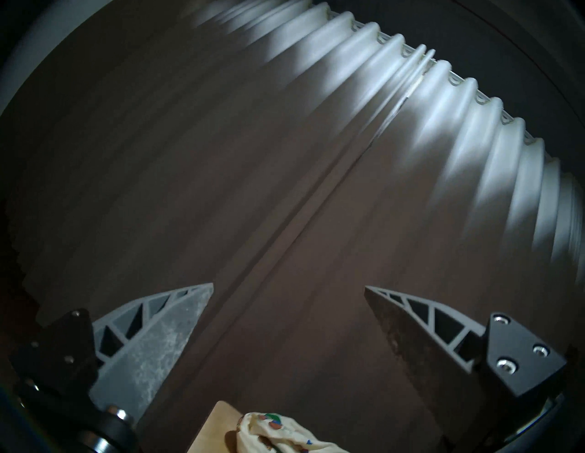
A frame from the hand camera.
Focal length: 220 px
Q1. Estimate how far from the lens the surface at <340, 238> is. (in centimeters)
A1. 97.3cm

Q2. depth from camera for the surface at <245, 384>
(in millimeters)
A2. 803mm

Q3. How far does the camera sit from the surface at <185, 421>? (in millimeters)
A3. 739mm

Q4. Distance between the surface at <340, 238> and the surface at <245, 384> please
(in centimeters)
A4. 70.7cm

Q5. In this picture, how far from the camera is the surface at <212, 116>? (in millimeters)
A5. 1117mm

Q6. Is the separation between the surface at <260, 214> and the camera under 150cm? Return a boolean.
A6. True

